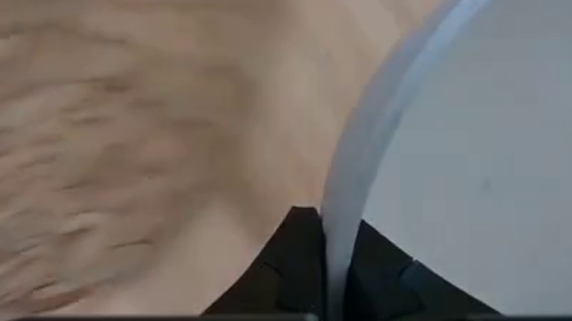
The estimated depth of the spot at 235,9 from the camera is 10.1 inches.
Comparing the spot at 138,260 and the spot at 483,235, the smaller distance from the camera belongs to the spot at 483,235.
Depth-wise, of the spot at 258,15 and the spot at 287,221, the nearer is the spot at 287,221.
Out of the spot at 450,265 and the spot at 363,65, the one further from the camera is the spot at 363,65.
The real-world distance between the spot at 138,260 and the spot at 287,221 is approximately 7.5 inches.
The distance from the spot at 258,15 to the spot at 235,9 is 0.5 inches.
